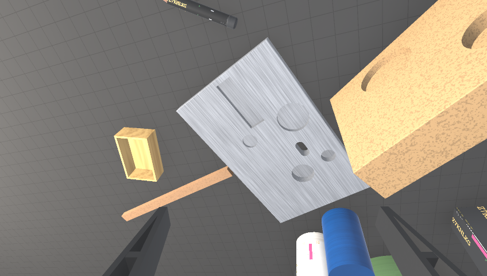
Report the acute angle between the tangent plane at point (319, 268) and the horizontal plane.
90°
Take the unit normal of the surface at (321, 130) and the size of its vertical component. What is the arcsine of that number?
90°
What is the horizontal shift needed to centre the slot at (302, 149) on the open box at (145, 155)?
209 mm
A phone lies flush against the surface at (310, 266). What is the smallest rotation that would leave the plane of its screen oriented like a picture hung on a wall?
0°
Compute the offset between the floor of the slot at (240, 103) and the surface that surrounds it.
6 mm
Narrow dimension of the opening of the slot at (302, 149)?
11 mm
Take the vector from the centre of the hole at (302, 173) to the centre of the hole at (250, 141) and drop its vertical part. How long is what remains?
76 mm
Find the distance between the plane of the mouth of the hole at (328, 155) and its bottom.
8 mm
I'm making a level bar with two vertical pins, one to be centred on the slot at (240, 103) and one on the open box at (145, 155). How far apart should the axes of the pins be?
158 mm
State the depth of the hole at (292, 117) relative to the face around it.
5 mm
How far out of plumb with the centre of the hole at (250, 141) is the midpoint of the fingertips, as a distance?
80 mm
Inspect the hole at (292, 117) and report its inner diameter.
34 mm
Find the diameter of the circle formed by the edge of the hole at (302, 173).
27 mm
